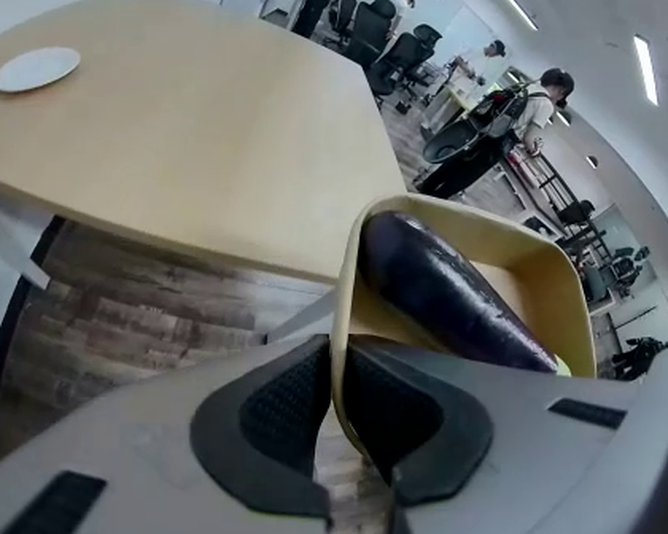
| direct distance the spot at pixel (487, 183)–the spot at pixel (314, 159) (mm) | 3894 |
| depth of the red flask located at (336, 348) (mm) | Not in frame. |
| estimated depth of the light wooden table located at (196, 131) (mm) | 246 |
